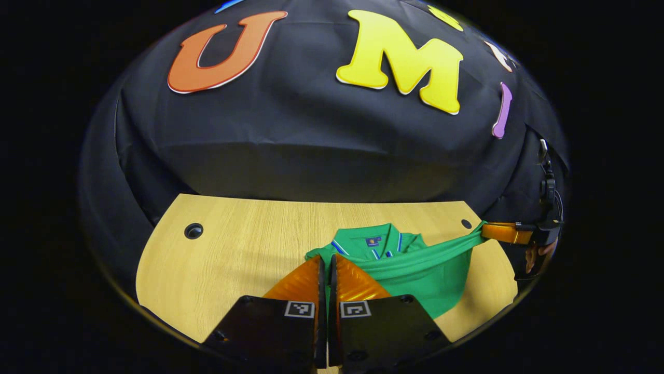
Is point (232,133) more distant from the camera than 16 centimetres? Yes.
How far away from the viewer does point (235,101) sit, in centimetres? About 25.2 centimetres from the camera.
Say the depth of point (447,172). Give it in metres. Its depth is about 0.442 metres.
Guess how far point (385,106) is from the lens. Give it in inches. It's about 11.7 inches away.
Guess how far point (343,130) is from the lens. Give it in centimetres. Approximately 32.0 centimetres.
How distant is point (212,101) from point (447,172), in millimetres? It's about 684 millimetres.
